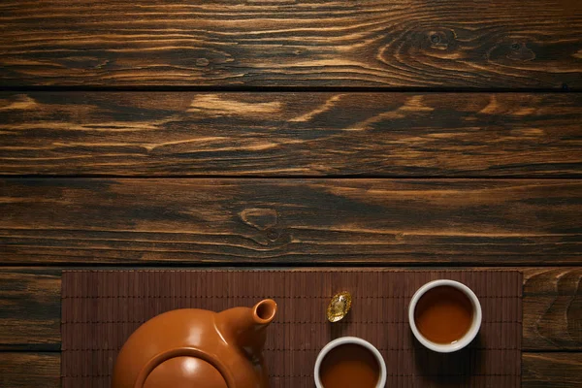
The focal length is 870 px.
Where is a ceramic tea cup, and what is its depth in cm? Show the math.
Position in the image: (444, 315)
Edges: (415, 293), (474, 337)
Apparent span = √((474 - 415)² + (337 - 293)²) = 74 px
Physical span ≈ 6.8 cm
Distance = focal length · physical span / apparent span = 870 · 6.8 / 74 = 79.9 cm
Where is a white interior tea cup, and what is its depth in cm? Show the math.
Position in the image: (468, 332)
Edges: (421, 287), (469, 342)
Apparent span = √((469 - 421)² + (342 - 287)²) = 73 px
Physical span ≈ 6.7 cm
Distance = focal length · physical span / apparent span = 870 · 6.7 / 73 = 79.8 cm
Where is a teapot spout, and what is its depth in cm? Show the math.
Position in the image: (247, 325)
Edges: (224, 338), (275, 309)
Apparent span = √((275 - 224)² + (338 - 309)²) = 59 px
Physical span ≈ 4.9 cm
Distance = focal length · physical span / apparent span = 870 · 4.9 / 59 = 72.3 cm
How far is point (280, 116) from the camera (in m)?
0.819
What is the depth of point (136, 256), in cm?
81.9
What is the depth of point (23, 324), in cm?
81.7
